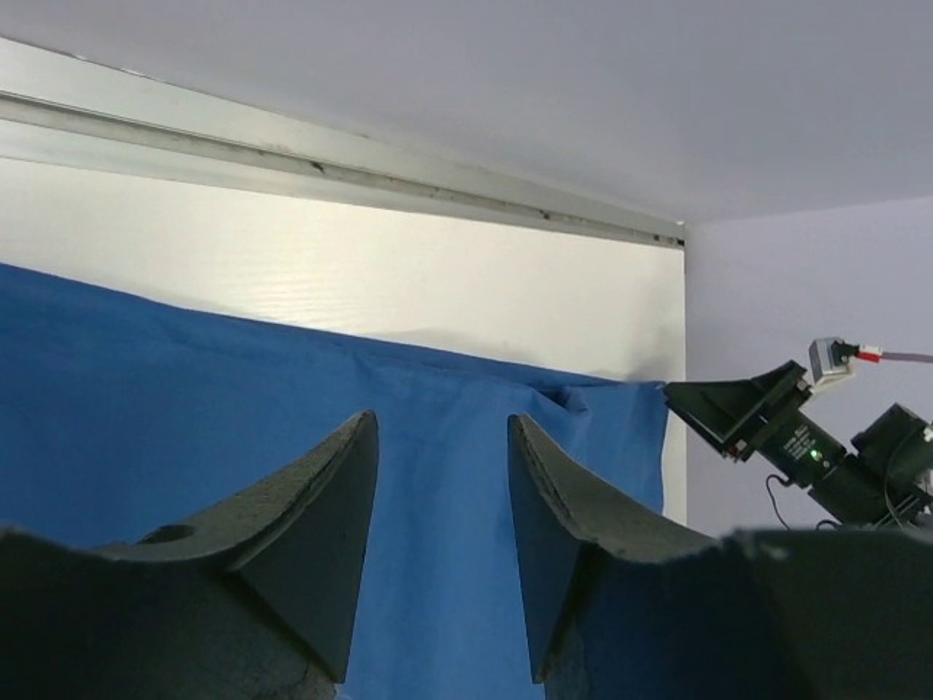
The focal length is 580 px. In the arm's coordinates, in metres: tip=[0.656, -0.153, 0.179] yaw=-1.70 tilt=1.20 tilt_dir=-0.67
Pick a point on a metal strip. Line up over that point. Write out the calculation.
Metal strip: pixel (337, 153)
Spot straight below the gripper: (178, 404)
Offset right in the picture ≈ 0.099 m
Offset up in the picture ≈ 0.144 m
Picture right, in the arm's axes = (cos(yaw), sin(yaw)) = (cos(-1.70), sin(-1.70)) = (-0.129, -0.992)
Picture up, in the arm's axes = (-sin(yaw), cos(yaw)) = (0.992, -0.129)
Move = offset right · picture right + offset up · picture up = 0.099 · (-0.129, -0.992) + 0.144 · (0.992, -0.129) = (0.130, -0.117) m
Target = tip + move = (0.656, -0.153) + (0.130, -0.117) = (0.786, -0.270) m
Distance to move = √(0.130² + (-0.117)²) = 0.175 m
Lined up already (within 0.02 m)? 0.175 ≥ 0.02, so no
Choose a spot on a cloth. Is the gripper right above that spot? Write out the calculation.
Cloth: pixel (220, 423)
Spot straight below the gripper: (178, 404)
Offset right in the picture ≈ 0.019 m
Offset up in the picture ≈ -0.010 m
Picture right, in the arm's axes = (cos(yaw), sin(yaw)) = (cos(-1.70), sin(-1.70)) = (-0.129, -0.992)
Picture up, in the arm's axes = (-sin(yaw), cos(yaw)) = (0.992, -0.129)
Move = offset right · picture right + offset up · picture up = 0.019 · (-0.129, -0.992) + (-0.010) · (0.992, -0.129) = (-0.012, -0.018) m
Target = tip + move = (0.656, -0.153) + (-0.012, -0.018) = (0.644, -0.171) m
Distance to move = √((-0.012)² + (-0.018)²) = 0.022 m
Lined up (within 0.02 m)? 0.022 ≥ 0.02, so no
